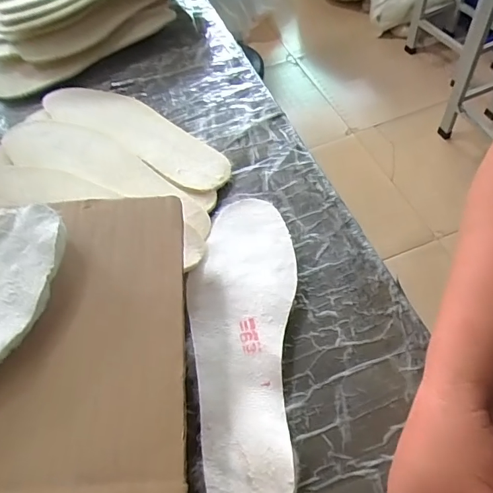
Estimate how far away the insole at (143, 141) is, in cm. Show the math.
Endpoints: (56, 90), (227, 181)
Actual span ~ 22.7 cm
Span in the image = sqrt((227 - 56)**2 + (181 - 90)**2) = 194 px
Focal length ~ 450 px
Distance = focal length * actual span / span in the image = 450 * 22.7 / 194 = 52.7 cm
